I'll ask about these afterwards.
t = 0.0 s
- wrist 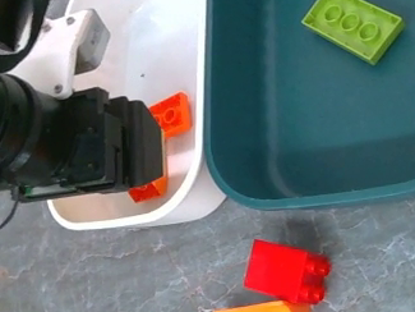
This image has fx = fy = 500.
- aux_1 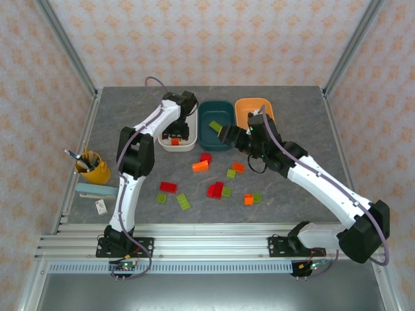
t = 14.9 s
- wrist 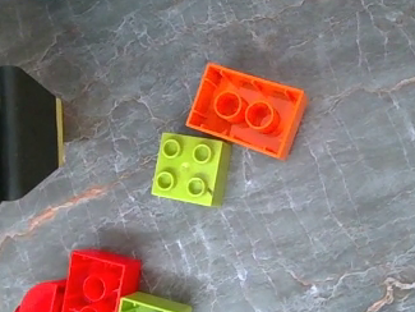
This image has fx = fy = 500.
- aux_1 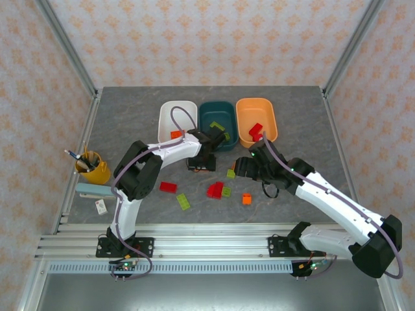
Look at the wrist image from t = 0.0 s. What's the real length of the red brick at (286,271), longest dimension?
~5.0cm
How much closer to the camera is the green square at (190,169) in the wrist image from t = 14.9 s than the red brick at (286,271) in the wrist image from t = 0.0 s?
6.1cm
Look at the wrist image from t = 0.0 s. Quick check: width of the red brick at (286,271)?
~3.2cm
